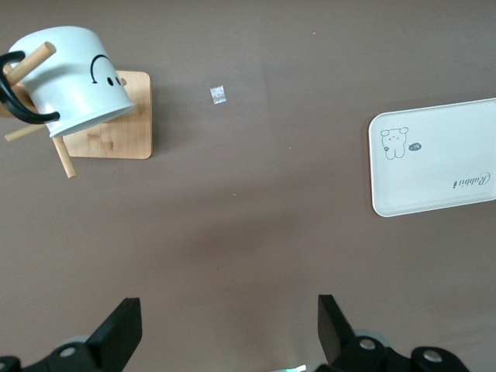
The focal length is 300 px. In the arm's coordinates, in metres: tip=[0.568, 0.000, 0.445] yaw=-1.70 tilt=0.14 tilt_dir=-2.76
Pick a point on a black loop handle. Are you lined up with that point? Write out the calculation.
Black loop handle: at (9, 98)
Spot straight below the gripper: (229, 173)
Error right in the picture ≈ -0.188 m
Error up in the picture ≈ 0.121 m
Picture right, in the arm's axes = (cos(yaw), sin(yaw)) = (cos(-1.70), sin(-1.70)) = (-0.129, -0.992)
Picture up, in the arm's axes = (-sin(yaw), cos(yaw)) = (0.992, -0.129)
Move = error right · picture right + error up · picture up = -0.188 · (-0.129, -0.992) + 0.121 · (0.992, -0.129) = (0.144, 0.171) m
New position = tip + move = (0.568, 0.000) + (0.144, 0.171) = (0.712, 0.171) m
Length of the move = √(0.144² + 0.171²) = 0.224 m
Lined up (within 0.02 m)? 0.224 ≥ 0.02, so no
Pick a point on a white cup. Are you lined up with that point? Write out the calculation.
White cup: at (76, 84)
Spot straight below the gripper: (229, 173)
Error right in the picture ≈ -0.145 m
Error up in the picture ≈ 0.136 m
Picture right, in the arm's axes = (cos(yaw), sin(yaw)) = (cos(-1.70), sin(-1.70)) = (-0.129, -0.992)
Picture up, in the arm's axes = (-sin(yaw), cos(yaw)) = (0.992, -0.129)
Move = error right · picture right + error up · picture up = -0.145 · (-0.129, -0.992) + 0.136 · (0.992, -0.129) = (0.154, 0.126) m
New position = tip + move = (0.568, 0.000) + (0.154, 0.126) = (0.722, 0.126) m
Length of the move = √(0.154² + 0.126²) = 0.199 m
Lined up (within 0.02 m)? 0.199 ≥ 0.02, so no
